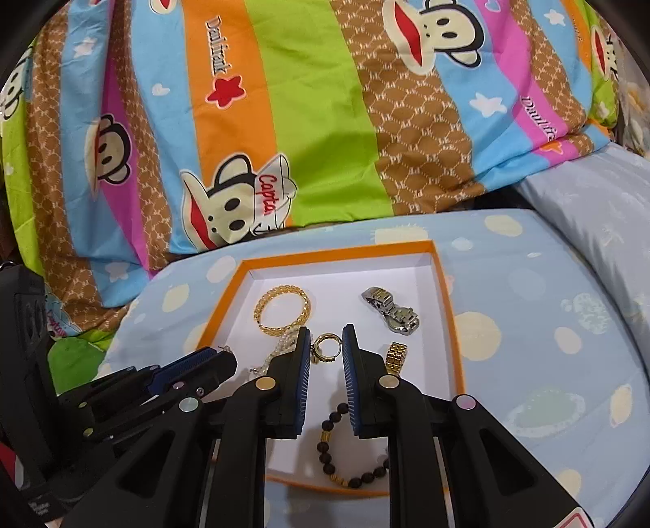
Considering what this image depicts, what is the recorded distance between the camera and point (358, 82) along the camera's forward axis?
0.977 ft

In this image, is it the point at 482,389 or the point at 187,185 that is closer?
the point at 482,389

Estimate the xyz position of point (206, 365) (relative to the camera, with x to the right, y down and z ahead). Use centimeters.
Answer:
(-7.1, 5.4, 13.0)

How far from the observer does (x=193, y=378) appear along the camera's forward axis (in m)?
0.119

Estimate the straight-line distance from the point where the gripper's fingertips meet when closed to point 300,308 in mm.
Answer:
113

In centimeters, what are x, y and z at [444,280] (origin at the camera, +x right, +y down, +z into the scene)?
(9.2, 0.5, 18.1)

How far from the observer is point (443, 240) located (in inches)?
10.24

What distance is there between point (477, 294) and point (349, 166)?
0.252m

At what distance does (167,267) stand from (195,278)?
0.119 meters

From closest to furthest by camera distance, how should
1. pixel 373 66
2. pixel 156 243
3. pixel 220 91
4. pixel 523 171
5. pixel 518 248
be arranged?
pixel 518 248 → pixel 523 171 → pixel 373 66 → pixel 220 91 → pixel 156 243

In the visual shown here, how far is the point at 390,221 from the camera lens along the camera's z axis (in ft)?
1.028

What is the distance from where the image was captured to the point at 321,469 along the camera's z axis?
5.05 inches

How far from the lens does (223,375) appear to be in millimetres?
139

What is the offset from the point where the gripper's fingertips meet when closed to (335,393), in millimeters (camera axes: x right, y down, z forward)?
(6, 51, 41)

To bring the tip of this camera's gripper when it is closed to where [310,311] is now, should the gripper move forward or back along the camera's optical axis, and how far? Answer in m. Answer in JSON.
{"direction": "forward", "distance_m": 0.104}

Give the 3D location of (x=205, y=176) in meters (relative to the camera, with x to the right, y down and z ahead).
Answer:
(-0.194, -0.156, 0.350)

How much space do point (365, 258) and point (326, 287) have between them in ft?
0.159

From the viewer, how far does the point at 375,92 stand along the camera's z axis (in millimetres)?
313

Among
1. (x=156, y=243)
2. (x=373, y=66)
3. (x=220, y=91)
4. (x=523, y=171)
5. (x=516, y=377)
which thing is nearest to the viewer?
(x=516, y=377)

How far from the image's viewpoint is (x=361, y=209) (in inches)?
13.59

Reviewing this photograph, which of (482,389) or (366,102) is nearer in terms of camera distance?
(482,389)

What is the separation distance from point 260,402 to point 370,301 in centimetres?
16.5

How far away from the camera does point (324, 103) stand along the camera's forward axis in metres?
0.313

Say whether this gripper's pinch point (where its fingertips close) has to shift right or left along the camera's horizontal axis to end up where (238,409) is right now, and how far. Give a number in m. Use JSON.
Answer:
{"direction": "left", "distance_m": 0.027}

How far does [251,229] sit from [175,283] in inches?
5.83

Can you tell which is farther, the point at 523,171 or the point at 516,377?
the point at 523,171

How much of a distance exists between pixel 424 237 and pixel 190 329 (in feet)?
0.954
